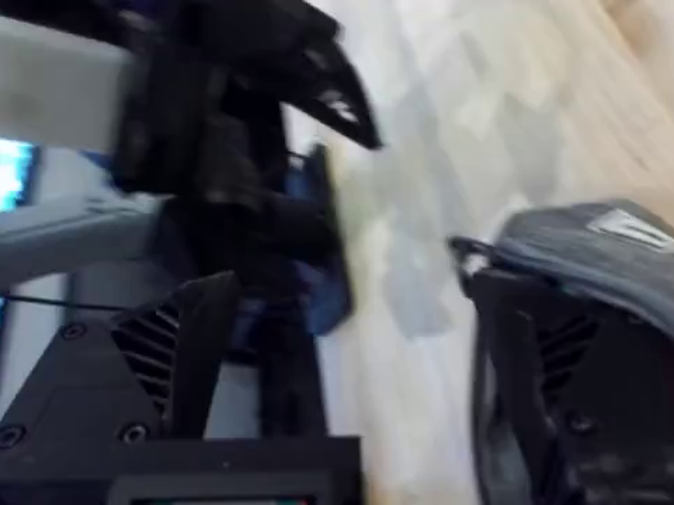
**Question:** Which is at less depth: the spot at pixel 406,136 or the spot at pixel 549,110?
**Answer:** the spot at pixel 549,110

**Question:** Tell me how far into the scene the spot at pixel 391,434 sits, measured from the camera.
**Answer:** 394 millimeters

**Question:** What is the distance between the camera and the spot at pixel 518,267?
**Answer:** 221 millimeters

